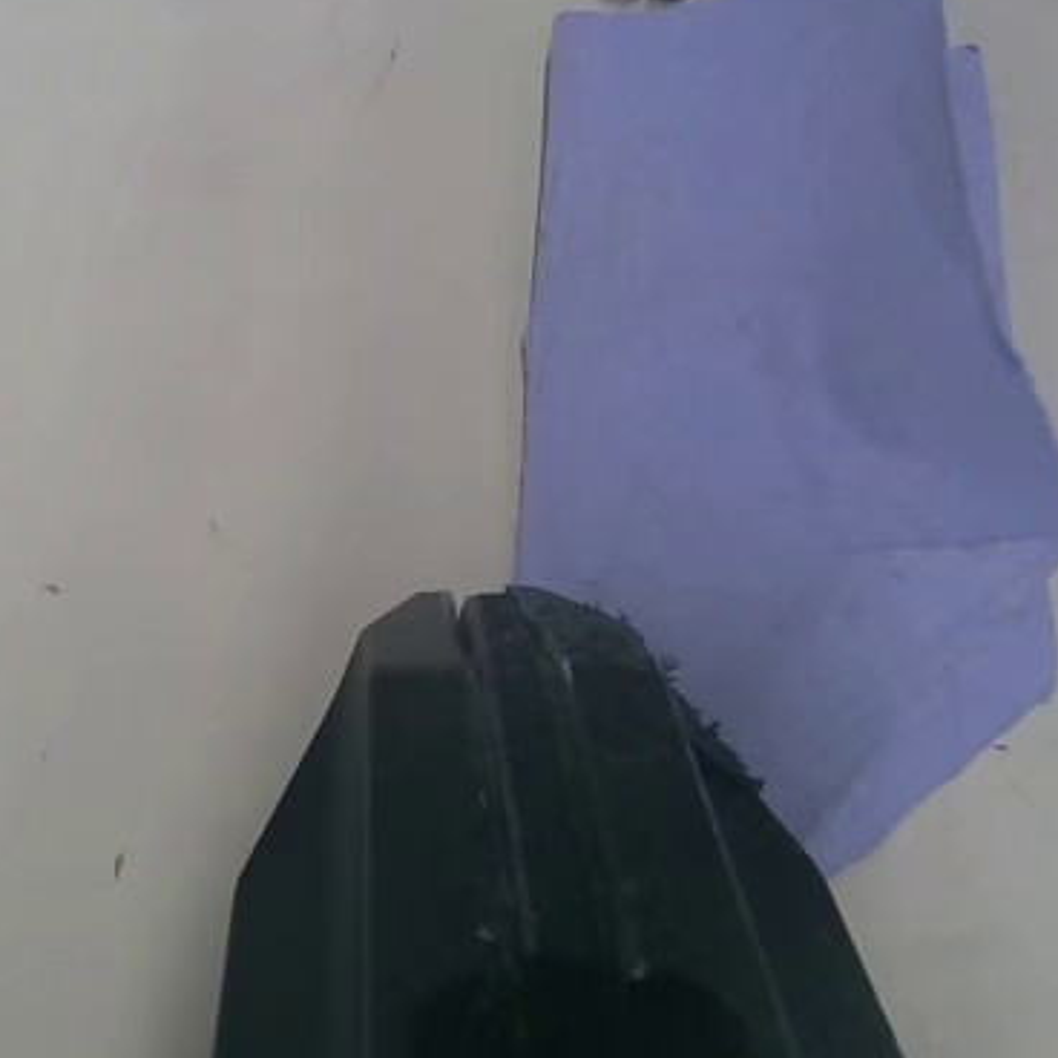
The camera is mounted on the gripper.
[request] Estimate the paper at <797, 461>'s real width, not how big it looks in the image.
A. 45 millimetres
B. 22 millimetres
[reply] A
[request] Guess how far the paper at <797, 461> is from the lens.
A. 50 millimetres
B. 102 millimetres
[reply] B
